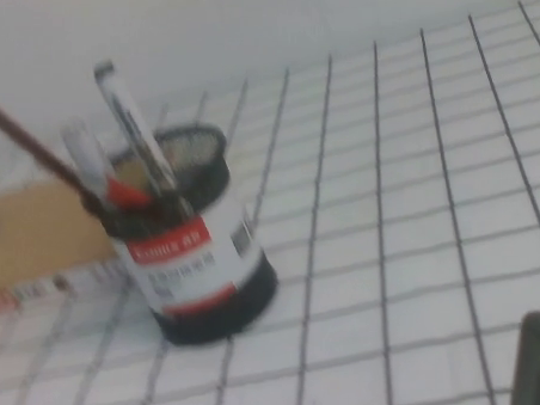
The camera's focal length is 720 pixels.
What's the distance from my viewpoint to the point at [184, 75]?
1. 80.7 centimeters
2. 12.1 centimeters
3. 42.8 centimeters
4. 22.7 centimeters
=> 1. 80.7 centimeters
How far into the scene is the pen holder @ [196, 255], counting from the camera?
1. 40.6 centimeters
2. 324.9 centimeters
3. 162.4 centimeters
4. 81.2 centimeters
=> 1. 40.6 centimeters
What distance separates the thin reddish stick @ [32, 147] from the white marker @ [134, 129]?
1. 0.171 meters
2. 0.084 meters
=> 2. 0.084 meters
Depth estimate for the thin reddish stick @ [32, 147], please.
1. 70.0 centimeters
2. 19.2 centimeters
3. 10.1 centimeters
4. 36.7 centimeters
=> 4. 36.7 centimeters
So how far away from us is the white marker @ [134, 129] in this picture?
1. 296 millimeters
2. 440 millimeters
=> 2. 440 millimeters
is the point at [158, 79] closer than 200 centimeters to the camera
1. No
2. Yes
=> 2. Yes
